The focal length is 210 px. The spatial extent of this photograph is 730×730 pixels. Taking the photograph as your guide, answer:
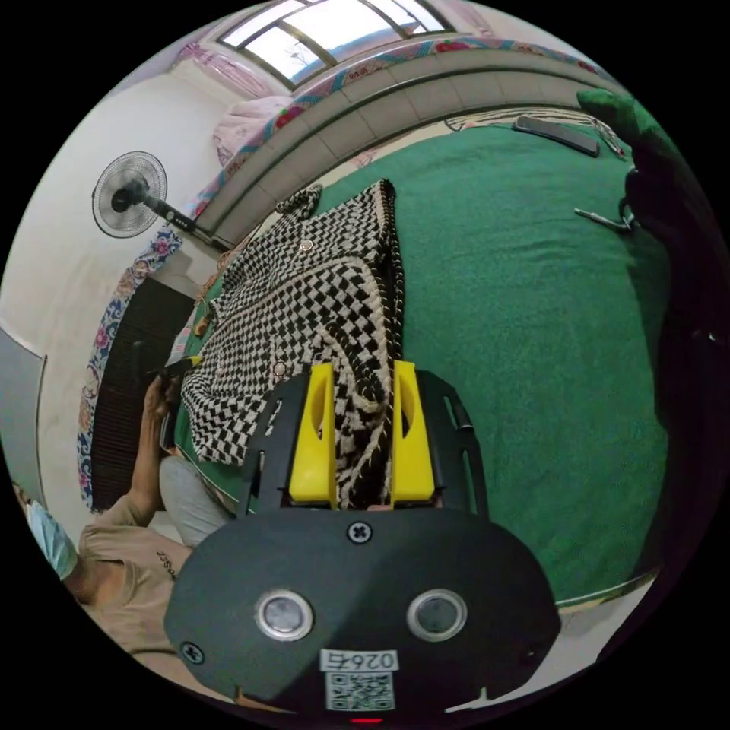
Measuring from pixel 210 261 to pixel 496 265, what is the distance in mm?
1894

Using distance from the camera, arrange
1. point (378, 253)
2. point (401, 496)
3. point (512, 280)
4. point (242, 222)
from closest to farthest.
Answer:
1. point (401, 496)
2. point (512, 280)
3. point (378, 253)
4. point (242, 222)

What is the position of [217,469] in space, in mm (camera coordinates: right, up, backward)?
(-300, -200, -340)

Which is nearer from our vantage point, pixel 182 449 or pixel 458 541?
pixel 458 541

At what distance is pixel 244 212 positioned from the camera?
105.6 cm

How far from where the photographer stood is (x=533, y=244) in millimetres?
154

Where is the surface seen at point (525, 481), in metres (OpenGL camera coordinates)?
(0.120, -0.084, -0.120)

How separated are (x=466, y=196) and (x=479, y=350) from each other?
0.223 meters

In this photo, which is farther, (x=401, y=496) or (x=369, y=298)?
(x=369, y=298)

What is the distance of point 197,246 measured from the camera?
116.8 centimetres

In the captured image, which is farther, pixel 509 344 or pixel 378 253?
pixel 378 253

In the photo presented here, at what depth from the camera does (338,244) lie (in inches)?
11.71

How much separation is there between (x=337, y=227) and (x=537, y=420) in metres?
0.388

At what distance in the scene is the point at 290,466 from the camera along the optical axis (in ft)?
0.222

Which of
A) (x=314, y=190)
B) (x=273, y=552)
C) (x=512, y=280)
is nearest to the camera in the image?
(x=273, y=552)

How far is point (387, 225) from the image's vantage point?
0.243 meters

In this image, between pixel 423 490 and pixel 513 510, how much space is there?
12.8 cm

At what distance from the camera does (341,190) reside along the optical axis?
393 mm

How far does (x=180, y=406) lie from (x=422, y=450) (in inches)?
36.98

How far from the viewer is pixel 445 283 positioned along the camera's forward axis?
19.8 centimetres

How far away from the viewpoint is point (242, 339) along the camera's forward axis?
1.161 ft

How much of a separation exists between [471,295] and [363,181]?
1.306 feet

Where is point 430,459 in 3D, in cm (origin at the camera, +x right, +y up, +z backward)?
(2.3, -3.2, -7.1)
